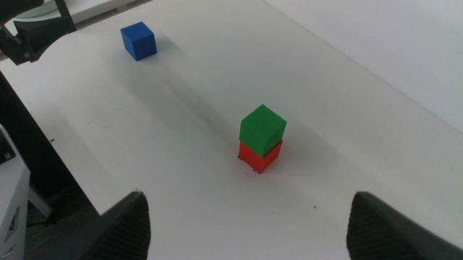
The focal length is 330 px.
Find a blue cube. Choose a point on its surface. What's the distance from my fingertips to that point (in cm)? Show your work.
Where the fingertips would meet: at (249, 216), depth ≈ 11.9 cm
Blue cube: at (137, 33), depth ≈ 65.6 cm
Forward = object depth − fingertip depth = 65.6 − 11.9 = 53.7 cm
Right of the fingertips ≈ -19.4 cm
Down from the fingertips ≈ -22.3 cm
Distance = √(forward² + right² + down²) = √(53.7² + (-19.4)² + (-22.3)²) = 61.3 cm
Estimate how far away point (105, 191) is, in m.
0.51
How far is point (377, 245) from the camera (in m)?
0.10
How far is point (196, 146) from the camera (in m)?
0.57
